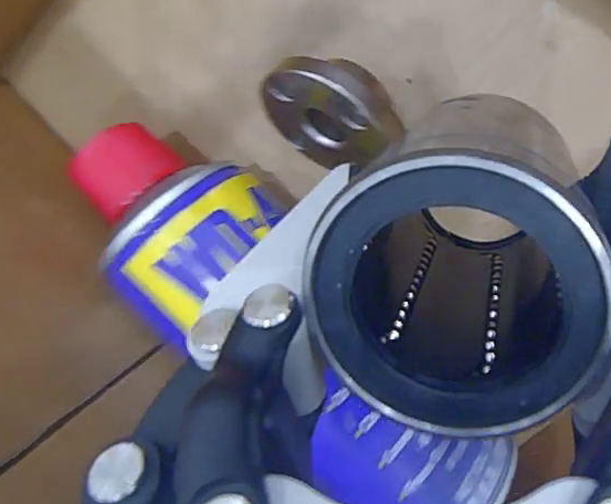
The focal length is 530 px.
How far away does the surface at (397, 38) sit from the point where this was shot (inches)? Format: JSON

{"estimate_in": 8.0}

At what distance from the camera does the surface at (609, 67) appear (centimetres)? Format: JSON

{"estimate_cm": 17.9}

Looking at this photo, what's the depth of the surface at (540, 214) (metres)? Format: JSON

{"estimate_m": 0.080}

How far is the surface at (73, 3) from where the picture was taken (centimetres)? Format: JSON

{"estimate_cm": 24.7}

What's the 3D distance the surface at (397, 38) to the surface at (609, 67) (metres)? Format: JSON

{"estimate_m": 0.087}

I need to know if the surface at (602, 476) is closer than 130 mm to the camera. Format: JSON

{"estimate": true}

